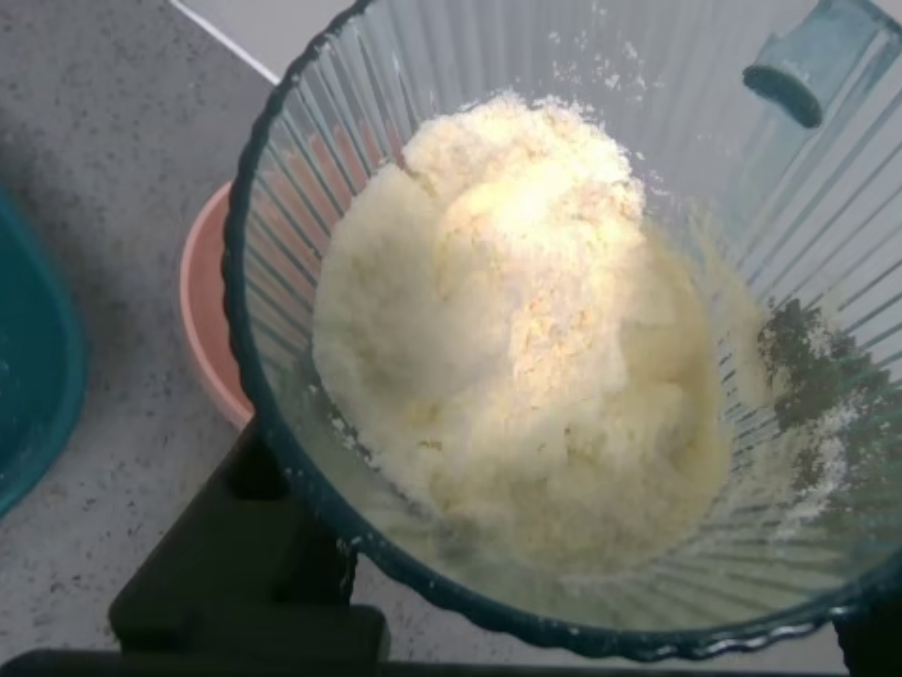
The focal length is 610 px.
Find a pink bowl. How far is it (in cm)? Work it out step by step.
Pixel: (207, 335)
Edges: (201, 210), (222, 412)
Size in the image = √((222 - 201)² + (412 - 210)²) = 203 px
True size ≈ 8.1 cm
Depth = focal length · true size / size in the image = 610 · 8.1 / 203 = 24.3 cm
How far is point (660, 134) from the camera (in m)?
0.114
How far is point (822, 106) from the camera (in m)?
0.099
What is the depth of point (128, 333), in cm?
27.7
